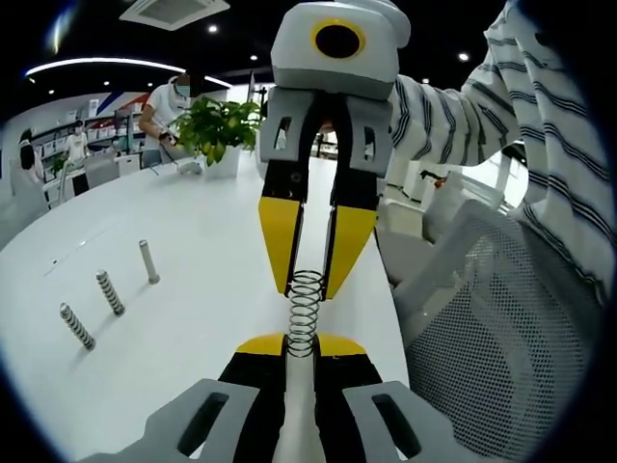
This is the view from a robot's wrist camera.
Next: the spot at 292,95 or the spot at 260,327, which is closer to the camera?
I'd say the spot at 292,95.
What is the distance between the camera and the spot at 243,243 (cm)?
That's 32.7 centimetres.
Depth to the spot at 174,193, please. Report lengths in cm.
52.5 centimetres from the camera.
